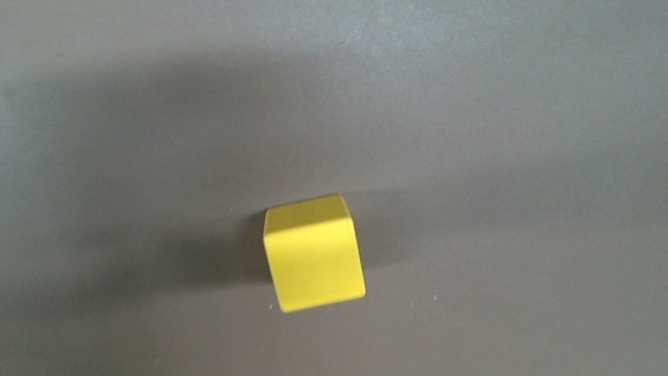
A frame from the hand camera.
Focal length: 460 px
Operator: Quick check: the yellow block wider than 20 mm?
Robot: Yes
